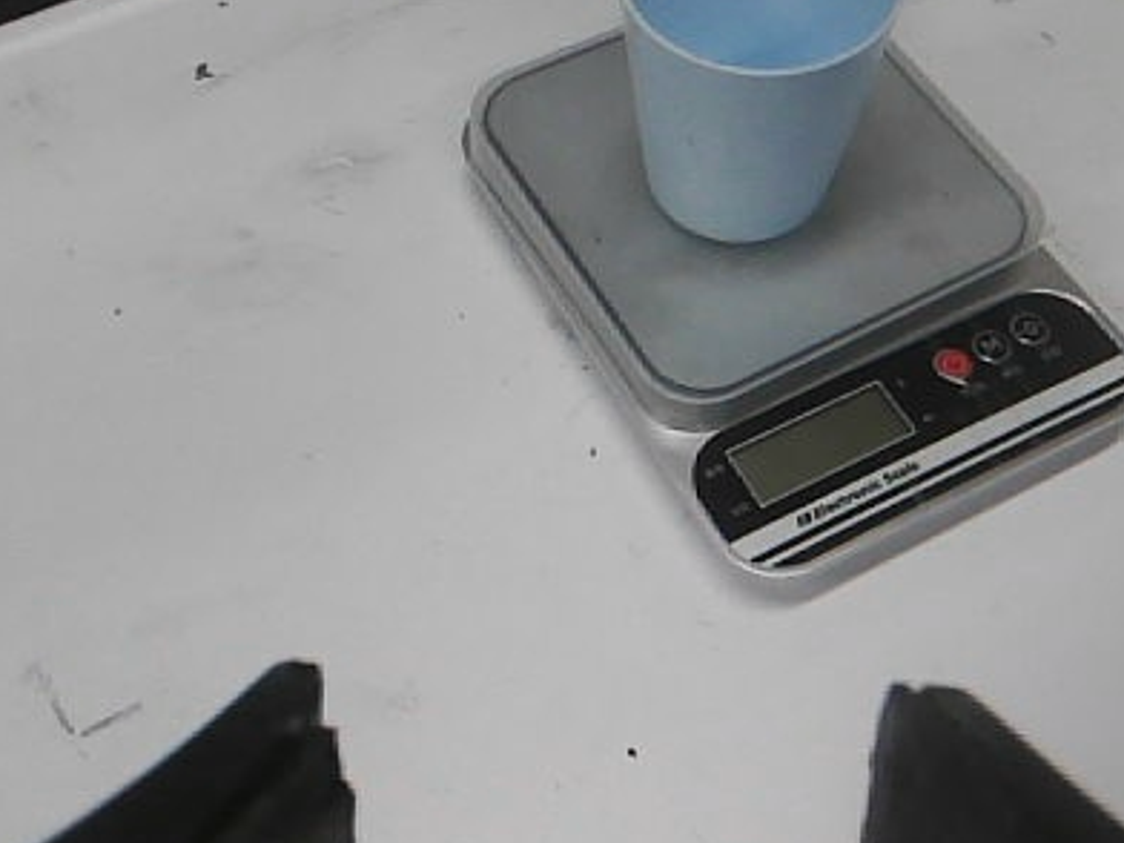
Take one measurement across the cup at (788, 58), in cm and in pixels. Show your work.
Real size: about 6.5 cm
Opposite edges: (629, 58), (878, 58)
Apparent size = 878 - 629 = 249 px
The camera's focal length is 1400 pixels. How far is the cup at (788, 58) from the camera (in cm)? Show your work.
Distance = focal length * real size / apparent size = 1400 * 6.5 / 249 = 36.5 cm
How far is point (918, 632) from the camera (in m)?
0.403
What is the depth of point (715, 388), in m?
0.404
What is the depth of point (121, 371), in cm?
44.6
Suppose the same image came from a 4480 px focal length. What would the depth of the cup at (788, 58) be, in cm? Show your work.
Distance = focal length * real size / apparent size = 4480 * 6.5 / 249 = 116.9 cm
